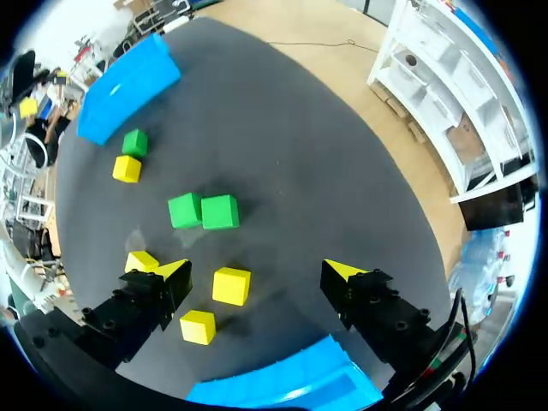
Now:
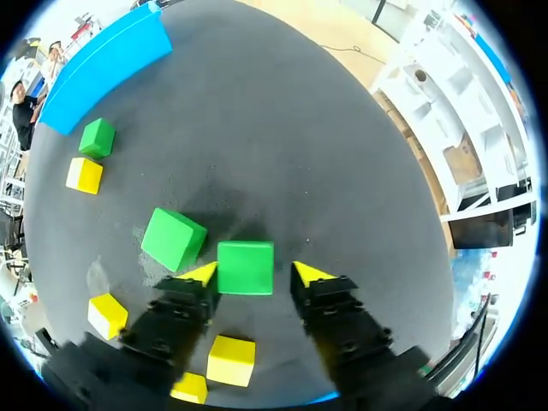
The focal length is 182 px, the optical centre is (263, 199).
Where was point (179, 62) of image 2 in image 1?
[189, 84]
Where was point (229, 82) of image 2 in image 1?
[228, 98]
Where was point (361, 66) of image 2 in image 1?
[357, 59]
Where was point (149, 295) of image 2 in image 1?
[179, 250]
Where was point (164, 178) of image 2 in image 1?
[190, 167]
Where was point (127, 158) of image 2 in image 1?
[160, 157]
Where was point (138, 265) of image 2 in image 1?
[171, 230]
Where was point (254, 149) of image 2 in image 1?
[249, 142]
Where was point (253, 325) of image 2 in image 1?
[254, 263]
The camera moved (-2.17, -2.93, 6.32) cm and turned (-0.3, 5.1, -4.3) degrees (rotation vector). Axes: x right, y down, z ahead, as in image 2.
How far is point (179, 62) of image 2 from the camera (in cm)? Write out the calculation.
Same point in image 1: (189, 84)
Lens distortion: too large to triangulate
Depth ≈ 15.1 cm
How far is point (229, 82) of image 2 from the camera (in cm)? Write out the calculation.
Same point in image 1: (228, 98)
Lens distortion: too large to triangulate
Depth ≈ 14.1 cm
